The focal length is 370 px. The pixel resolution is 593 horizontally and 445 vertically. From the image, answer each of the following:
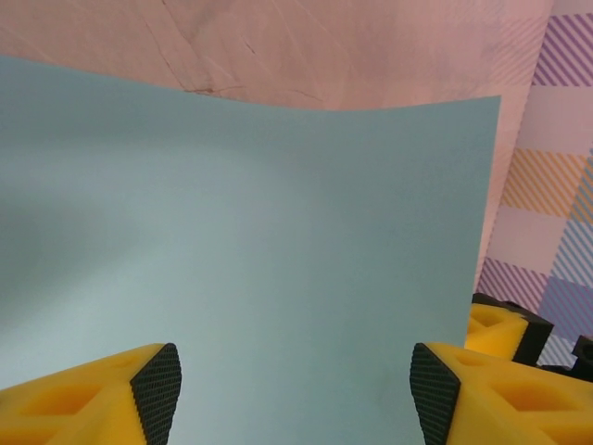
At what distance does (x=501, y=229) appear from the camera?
0.560m

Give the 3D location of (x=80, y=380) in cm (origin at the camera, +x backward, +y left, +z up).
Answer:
(-7.1, 4.1, -3.1)

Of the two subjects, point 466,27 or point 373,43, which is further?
point 466,27

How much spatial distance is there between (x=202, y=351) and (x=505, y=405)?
0.122m

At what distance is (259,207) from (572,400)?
119mm

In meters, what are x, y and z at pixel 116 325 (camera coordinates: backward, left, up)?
(-0.122, 0.059, -0.034)

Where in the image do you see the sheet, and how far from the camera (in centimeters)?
[259, 233], 16.1 centimeters

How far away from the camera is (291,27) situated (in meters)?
0.143

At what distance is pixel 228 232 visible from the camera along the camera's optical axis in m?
0.147

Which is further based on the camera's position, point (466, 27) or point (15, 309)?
point (466, 27)

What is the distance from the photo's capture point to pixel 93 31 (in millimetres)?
94

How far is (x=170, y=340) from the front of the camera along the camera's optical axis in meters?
0.140

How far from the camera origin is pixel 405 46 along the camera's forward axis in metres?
0.209

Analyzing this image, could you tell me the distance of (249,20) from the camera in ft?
0.419

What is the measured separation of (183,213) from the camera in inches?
5.10

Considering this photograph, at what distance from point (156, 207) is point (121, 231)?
0.013 m

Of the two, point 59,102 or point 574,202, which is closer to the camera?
point 59,102

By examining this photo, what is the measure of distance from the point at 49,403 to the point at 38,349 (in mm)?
48
